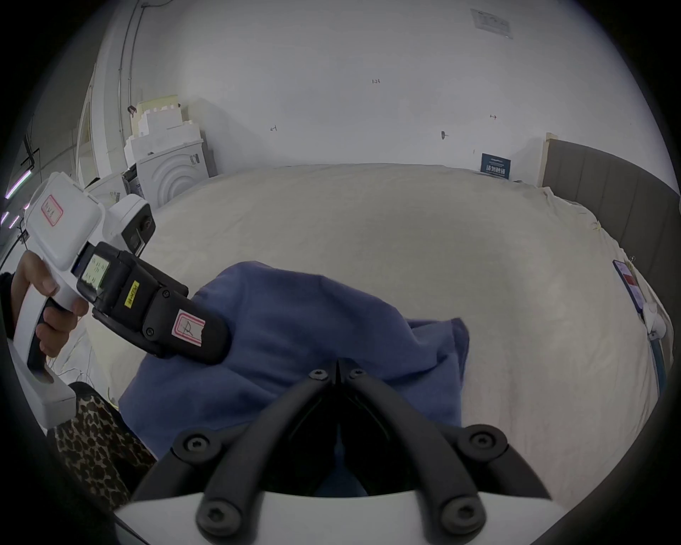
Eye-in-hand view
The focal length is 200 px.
From the viewpoint of this photo, the spot at (x=201, y=131) is 1.108 meters away.
Comparing the spot at (x=198, y=320) with the spot at (x=326, y=367), the object at greater depth is the spot at (x=198, y=320).
The estimated depth of the spot at (x=480, y=415) from the camera is 0.095 meters.
Between the spot at (x=511, y=224) and the spot at (x=456, y=414), the greater distance from the camera belongs to the spot at (x=511, y=224).
A string stretched from the spot at (x=248, y=282) to the spot at (x=201, y=131) would measure 1.838 meters.
